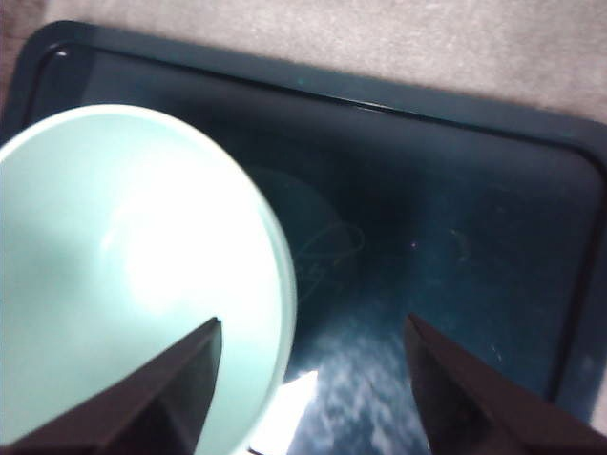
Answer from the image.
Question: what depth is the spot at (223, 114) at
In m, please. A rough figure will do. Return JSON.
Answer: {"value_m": 0.18}

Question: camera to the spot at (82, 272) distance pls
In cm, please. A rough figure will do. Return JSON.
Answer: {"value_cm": 18}

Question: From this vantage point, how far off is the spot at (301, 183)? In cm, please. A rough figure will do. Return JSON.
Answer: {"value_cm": 17}

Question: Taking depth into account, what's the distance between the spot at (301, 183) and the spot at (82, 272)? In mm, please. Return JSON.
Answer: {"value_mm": 96}

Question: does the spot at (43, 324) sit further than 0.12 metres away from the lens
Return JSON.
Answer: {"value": true}

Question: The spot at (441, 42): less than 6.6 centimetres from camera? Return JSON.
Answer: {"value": false}

